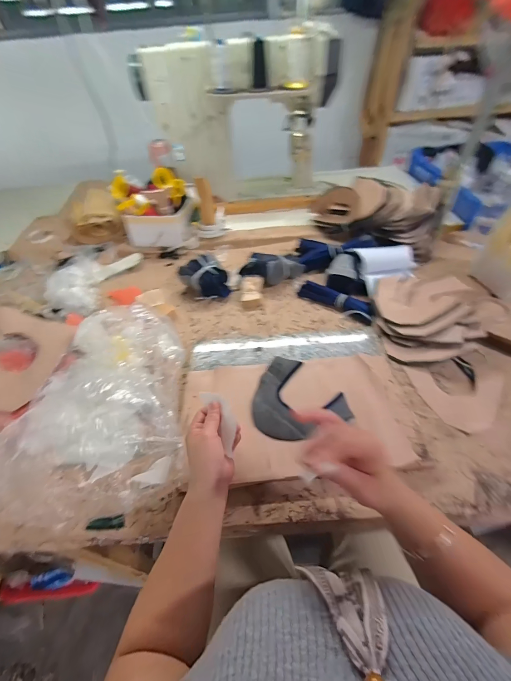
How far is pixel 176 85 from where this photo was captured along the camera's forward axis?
34.14 inches

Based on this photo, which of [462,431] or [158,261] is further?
[158,261]

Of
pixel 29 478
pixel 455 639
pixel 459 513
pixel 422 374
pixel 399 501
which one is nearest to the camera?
pixel 455 639

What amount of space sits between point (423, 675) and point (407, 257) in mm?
745

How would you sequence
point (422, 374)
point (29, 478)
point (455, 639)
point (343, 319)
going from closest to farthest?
point (455, 639) < point (29, 478) < point (422, 374) < point (343, 319)

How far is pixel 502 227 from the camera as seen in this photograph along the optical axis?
0.668m

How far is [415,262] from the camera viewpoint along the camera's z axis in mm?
749

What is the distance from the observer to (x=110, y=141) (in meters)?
0.937

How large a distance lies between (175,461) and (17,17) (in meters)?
2.642

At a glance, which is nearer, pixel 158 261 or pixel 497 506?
pixel 497 506

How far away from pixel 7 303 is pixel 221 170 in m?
0.752

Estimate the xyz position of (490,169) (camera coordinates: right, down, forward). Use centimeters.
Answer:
(95.6, -69.4, 120.4)

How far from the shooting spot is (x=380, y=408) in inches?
20.17

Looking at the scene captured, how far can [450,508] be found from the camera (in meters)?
0.431

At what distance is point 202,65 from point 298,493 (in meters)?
1.079

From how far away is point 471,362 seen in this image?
1.931 ft

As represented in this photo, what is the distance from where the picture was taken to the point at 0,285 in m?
0.864

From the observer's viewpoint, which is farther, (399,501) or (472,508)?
(472,508)

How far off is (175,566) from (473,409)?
1.744 ft

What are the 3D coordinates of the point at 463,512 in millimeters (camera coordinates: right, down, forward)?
(301, 249, 429)

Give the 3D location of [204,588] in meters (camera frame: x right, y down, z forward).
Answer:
(-0.059, 0.287, 0.343)

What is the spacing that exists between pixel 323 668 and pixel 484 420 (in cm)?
47.2

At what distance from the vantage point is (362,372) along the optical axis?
0.557 m
